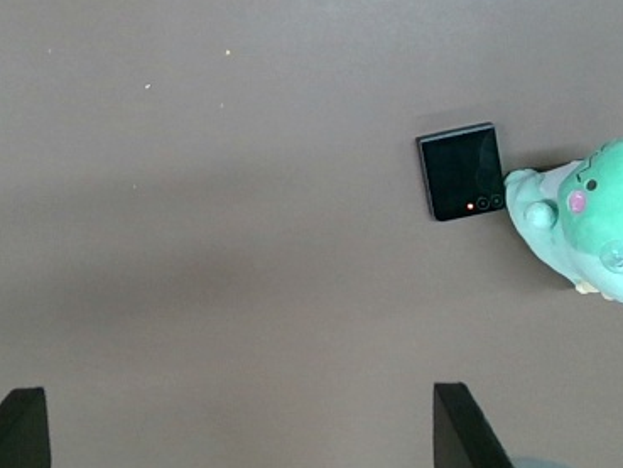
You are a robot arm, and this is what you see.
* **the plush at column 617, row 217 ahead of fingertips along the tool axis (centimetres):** 29
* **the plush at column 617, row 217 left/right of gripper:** right
